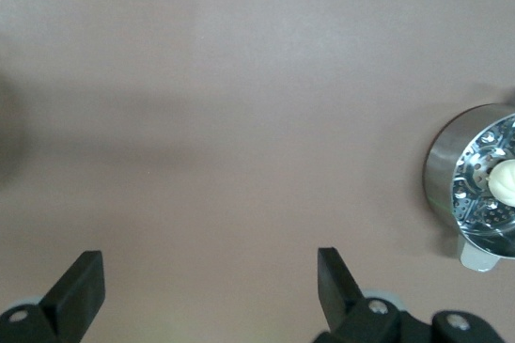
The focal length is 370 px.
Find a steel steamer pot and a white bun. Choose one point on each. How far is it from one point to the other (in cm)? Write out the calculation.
Steel steamer pot: at (445, 166), depth ≈ 57.7 cm
White bun: at (510, 179), depth ≈ 57.5 cm
Gap in the image plane ≈ 10.5 cm
Depth gap = 57.7 − 57.5 = 0.2 cm
Straight-line distance = √(gap in the image plane² + depth gap²) = √(10.5² + 0.2²) = 10.5 cm
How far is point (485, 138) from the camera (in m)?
0.593
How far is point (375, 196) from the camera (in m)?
0.625
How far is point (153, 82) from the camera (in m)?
0.585
